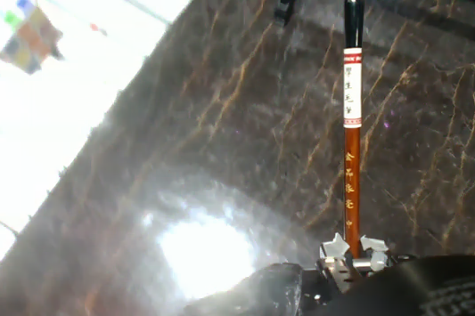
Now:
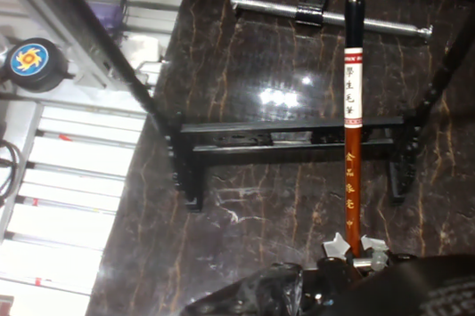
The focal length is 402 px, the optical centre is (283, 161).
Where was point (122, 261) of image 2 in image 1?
[153, 92]
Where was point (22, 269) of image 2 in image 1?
[49, 77]
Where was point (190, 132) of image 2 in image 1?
out of view
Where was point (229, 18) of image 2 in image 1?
out of view
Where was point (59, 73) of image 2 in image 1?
out of view
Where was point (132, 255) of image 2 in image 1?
[164, 88]
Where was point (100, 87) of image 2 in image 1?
out of view
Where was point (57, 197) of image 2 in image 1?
[98, 17]
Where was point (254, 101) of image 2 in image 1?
out of view
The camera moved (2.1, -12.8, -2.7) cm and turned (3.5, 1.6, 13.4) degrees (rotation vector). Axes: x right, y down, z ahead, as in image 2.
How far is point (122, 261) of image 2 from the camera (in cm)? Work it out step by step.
Match in image 1: (153, 92)
Lens distortion: small
Without the rotation = (153, 92) rotated by (-3.5, -1.6, -13.4) degrees = (132, 150)
Disparity in y = 150 - 261 = -111 px
Pixels from centre = 150 - 161 = -11 px
Depth = (focal length * move down - pixels from centre * move ahead) / disparity = (402 * (-12.8) - (-11) * (-2.7)) / (-111) = (-5145.6 - 29.7) / (-111) = -5175.3 / (-111) = 46.6 cm
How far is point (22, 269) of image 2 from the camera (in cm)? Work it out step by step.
Match in image 1: (49, 77)
Lens distortion: small
Without the rotation = (49, 77) rotated by (-3.5, -1.6, -13.4) degrees = (25, 159)
Disparity in y = 159 - 269 = -110 px
Pixels from centre = 159 - 161 = -2 px
Depth = (focal length * move down - pixels from centre * move ahead) / disparity = (402 * (-12.8) - (-2) * (-2.7)) / (-110) = (-5145.6 - 5.4) / (-110) = -5151 / (-110) = 46.8 cm
